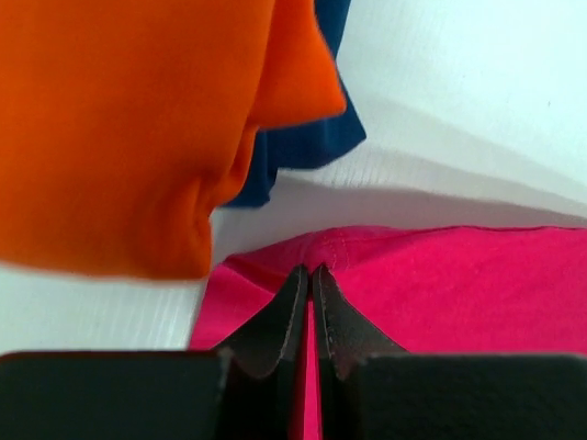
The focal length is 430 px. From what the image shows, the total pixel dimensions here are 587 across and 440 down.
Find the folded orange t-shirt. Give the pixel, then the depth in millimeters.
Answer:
(104, 98), 79 millimeters

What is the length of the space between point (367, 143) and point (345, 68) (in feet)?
0.114

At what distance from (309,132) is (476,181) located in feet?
0.322

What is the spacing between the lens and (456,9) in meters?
0.192

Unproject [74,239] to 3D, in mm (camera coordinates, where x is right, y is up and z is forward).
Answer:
(-43, -4, 86)

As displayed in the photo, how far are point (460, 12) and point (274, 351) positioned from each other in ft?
0.601

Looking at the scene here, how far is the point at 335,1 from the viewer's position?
0.138m

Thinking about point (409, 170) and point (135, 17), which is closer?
point (135, 17)

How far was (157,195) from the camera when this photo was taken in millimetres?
84

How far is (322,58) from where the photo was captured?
9.2 cm

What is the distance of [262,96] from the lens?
89mm

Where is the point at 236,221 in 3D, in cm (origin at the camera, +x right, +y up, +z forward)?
(-2.6, -0.1, 20.3)

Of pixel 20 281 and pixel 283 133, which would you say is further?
pixel 20 281

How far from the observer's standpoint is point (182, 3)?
2.82 inches

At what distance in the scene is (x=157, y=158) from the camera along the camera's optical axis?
0.266 ft

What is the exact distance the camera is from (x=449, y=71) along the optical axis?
197 millimetres

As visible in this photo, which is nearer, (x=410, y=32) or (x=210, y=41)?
(x=210, y=41)

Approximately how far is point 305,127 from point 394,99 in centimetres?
6.2
